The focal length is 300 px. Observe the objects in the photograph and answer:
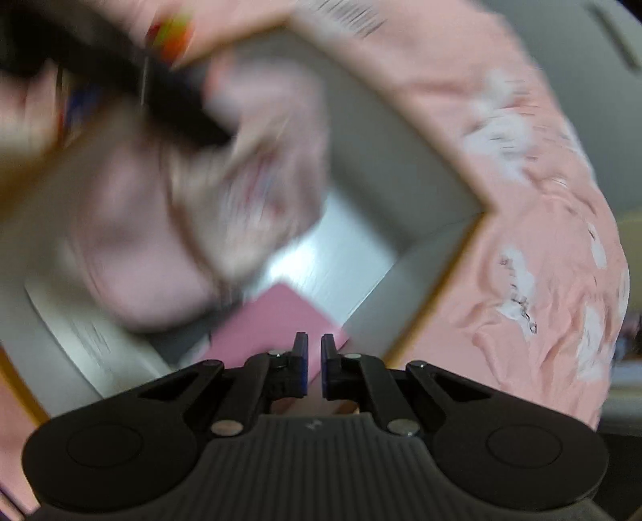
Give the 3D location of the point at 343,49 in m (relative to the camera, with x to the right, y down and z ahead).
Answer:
(0.020, -0.157, 0.173)

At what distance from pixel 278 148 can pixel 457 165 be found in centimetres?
14.1

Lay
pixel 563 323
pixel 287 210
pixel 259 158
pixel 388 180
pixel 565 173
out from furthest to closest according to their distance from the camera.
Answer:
pixel 565 173
pixel 563 323
pixel 388 180
pixel 287 210
pixel 259 158

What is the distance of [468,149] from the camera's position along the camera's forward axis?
355 millimetres

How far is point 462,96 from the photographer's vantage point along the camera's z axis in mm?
334

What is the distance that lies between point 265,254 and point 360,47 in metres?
0.350

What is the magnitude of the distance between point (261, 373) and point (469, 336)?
270 millimetres

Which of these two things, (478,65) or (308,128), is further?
(478,65)

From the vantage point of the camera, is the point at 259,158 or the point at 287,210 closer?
the point at 259,158

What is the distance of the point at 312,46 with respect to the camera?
185 millimetres

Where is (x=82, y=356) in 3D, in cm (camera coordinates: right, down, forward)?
(-17.3, 6.5, 16.6)

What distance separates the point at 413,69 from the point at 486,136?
0.170m

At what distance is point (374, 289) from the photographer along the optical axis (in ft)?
0.876

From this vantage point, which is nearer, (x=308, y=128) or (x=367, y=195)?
(x=308, y=128)

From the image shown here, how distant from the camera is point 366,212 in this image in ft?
0.921

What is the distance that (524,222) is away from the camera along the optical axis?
0.386 m

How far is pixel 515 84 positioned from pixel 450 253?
43.2cm

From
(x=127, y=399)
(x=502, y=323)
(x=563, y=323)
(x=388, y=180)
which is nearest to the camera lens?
(x=127, y=399)

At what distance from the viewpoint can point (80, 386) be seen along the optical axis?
16.1cm

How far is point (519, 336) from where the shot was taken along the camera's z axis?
1.060 ft

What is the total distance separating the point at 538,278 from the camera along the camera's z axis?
0.388 metres

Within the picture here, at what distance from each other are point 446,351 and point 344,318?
9.3cm

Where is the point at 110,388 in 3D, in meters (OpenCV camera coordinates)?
(-0.151, 0.088, 0.172)
